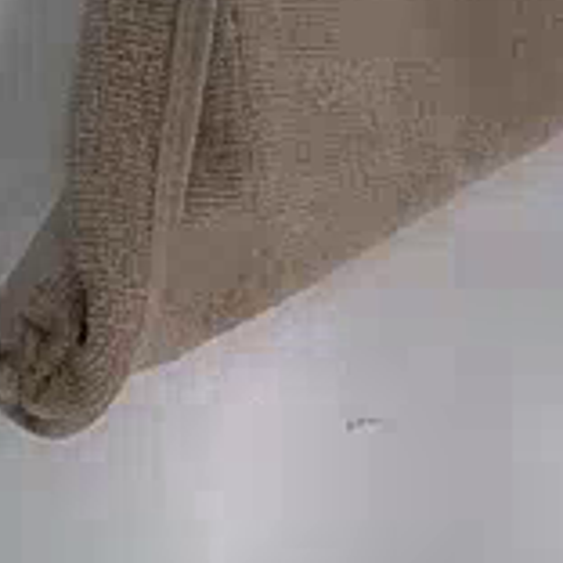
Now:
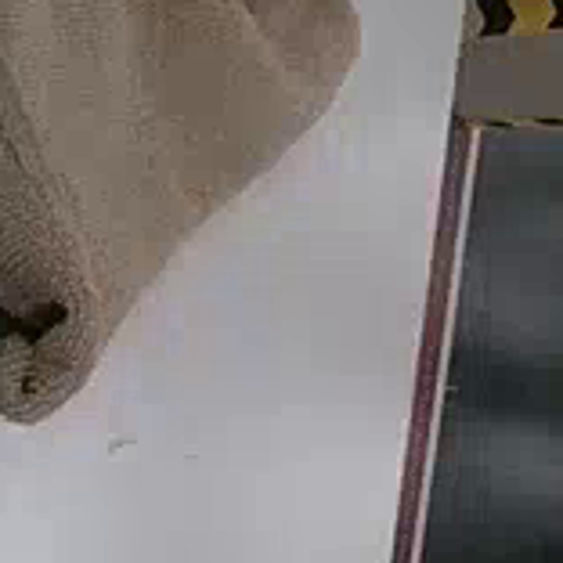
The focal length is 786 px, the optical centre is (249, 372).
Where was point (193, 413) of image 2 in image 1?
[451, 397]
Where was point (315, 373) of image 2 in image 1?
out of view
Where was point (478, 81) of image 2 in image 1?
out of view
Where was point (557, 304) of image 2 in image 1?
out of view
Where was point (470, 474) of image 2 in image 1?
out of view
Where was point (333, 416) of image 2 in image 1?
out of view
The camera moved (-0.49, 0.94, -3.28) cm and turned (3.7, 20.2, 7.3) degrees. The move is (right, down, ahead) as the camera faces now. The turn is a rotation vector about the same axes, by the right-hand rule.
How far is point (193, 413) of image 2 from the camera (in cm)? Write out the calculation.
In image 1: (451, 397)
Lens distortion: small
Without the rotation = (451, 397) rotated by (-3.7, -20.2, -7.3) degrees = (175, 439)
Disparity in y = 439 - 413 = 26 px
Pixels from centre = 439 - 372 = 67 px
Depth = (focal length * move down - pixels from centre * move ahead) / disparity = (786 * 0.94 - 67 * (-3.28)) / 26 = (738.84 - (-219.76)) / 26 = 958.6 / 26 = 36.9 cm
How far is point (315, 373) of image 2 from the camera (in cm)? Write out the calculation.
In image 1: out of view, so can't triangulate
Estimated depth ~ 45.9 cm
